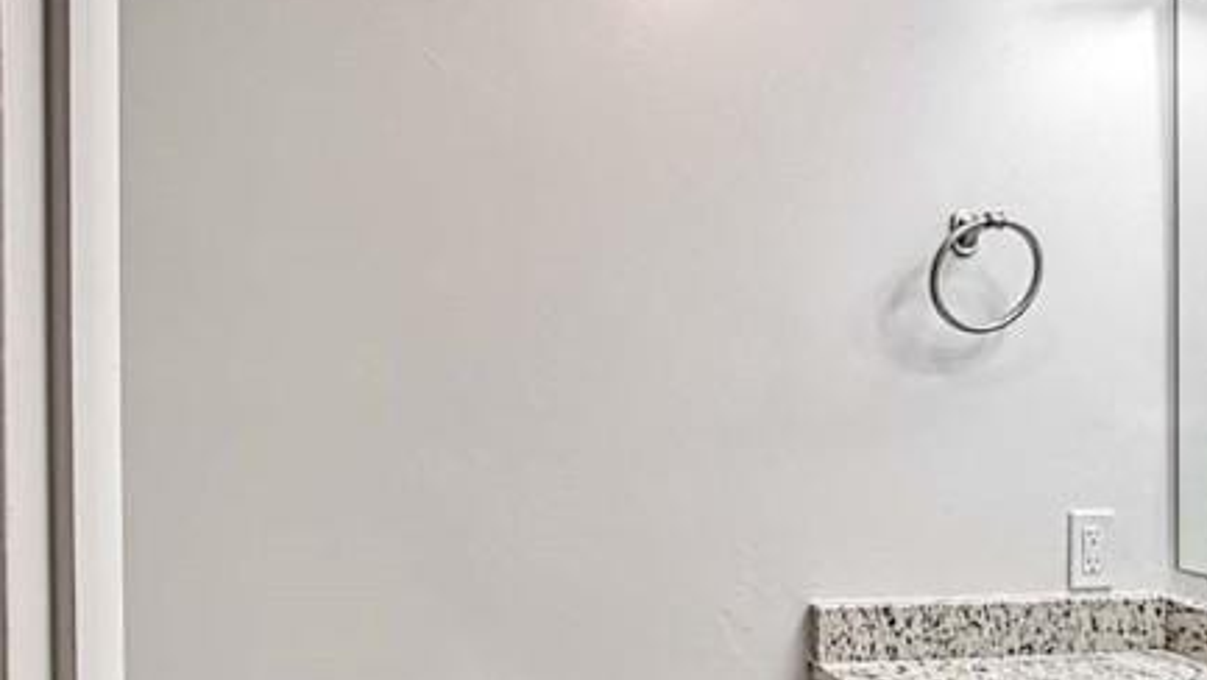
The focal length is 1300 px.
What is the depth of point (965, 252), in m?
1.92
